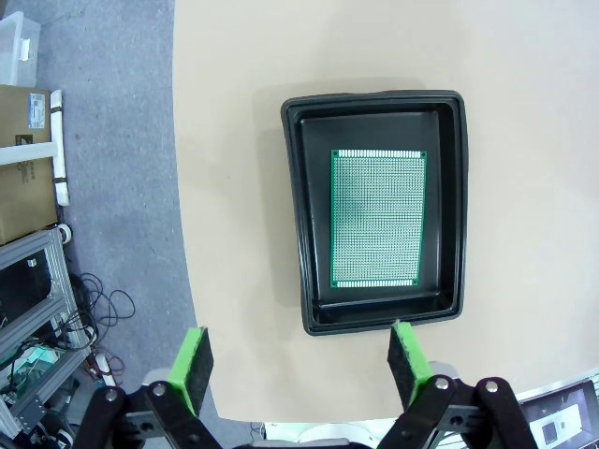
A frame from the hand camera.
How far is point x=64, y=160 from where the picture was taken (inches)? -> 44.7in
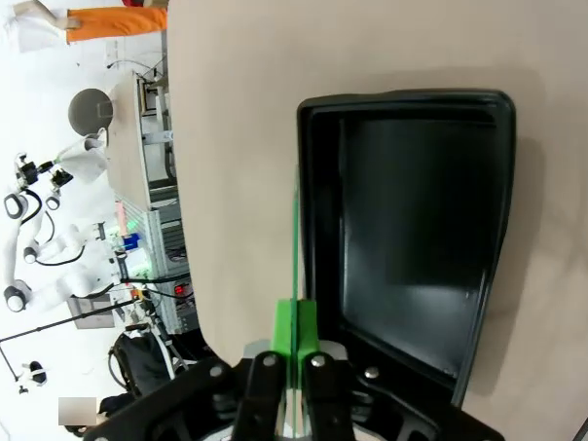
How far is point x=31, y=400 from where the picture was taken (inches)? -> 81.6in
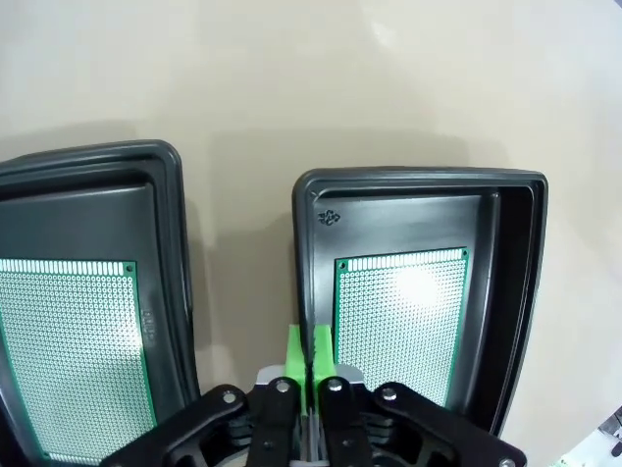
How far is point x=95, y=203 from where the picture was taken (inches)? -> 5.2in
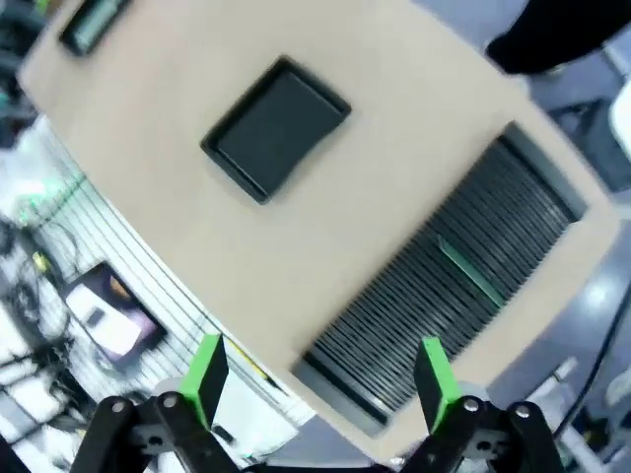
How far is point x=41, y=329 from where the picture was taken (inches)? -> 30.5in
